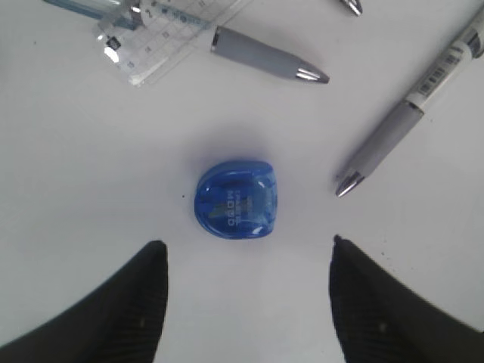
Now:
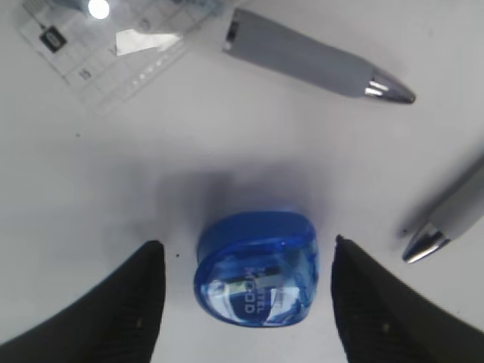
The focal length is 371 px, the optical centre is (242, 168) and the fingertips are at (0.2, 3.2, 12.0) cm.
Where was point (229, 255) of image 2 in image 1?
[216, 183]
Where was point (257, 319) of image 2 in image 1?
[237, 231]
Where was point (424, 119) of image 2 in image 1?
[338, 94]
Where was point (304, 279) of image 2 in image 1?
[267, 200]
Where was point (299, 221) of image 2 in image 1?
[262, 163]
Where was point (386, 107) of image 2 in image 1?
[311, 86]
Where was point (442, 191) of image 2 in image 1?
[358, 146]
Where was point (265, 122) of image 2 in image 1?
[237, 98]
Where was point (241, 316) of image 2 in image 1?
[226, 230]
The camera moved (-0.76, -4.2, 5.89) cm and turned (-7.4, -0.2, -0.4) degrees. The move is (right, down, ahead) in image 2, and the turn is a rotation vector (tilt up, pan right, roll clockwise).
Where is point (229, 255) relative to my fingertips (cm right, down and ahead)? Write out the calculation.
Match in image 1: (216, 183)
Lens distortion: small
With the camera's turn undone = (216, 183) rotated by (7.4, 0.2, 0.4) degrees = (217, 135)
Parallax in y = 135 - 255 = -120 px
Pixels from centre = 135 - 168 = -33 px
Depth = (focal length * move down - pixels from centre * move ahead) / parallax = (371 * (-4.2) - (-33) * 5.89) / (-120) = (-1558.2 - (-194.37)) / (-120) = -1363.83 / (-120) = 11.4 cm
Right of the camera = (x - centre x) * depth / focal length = (229 - 242) * 11.4 / 371 = -0.4 cm
Down from the camera = (y - centre y) * depth / focal length = (255 - 168) * 11.4 / 371 = 2.7 cm
Offset = (right, down, depth) - fingertips = (-0.4, 2.7, 11.4) - (0.2, 3.2, 12.0) = (-0.6, -0.5, -0.6) cm
Is that point where the fingertips would close? yes
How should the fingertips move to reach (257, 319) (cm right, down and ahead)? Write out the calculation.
Match in image 1: (237, 231)
Lens distortion: small
With the camera's turn undone = (237, 231) rotated by (7.4, 0.2, 0.4) degrees = (238, 182)
Parallax in y = 182 - 319 = -137 px
Pixels from centre = 182 - 168 = 14 px
Depth = (focal length * move down - pixels from centre * move ahead) / parallax = (371 * (-4.2) - 14 * 5.89) / (-137) = (-1558.2 - 82.46) / (-137) = -1640.66 / (-137) = 12.0 cm
Right of the camera = (x - centre x) * depth / focal length = (257 - 242) * 12.0 / 371 = 0.5 cm
Down from the camera = (y - centre y) * depth / focal length = (319 - 168) * 12.0 / 371 = 4.9 cm
Offset = (right, down, depth) - fingertips = (0.5, 4.9, 12.0) - (0.2, 3.2, 12.0) = (0.3, 1.7, 0.0) cm
Is that point where the fingertips would close? maybe
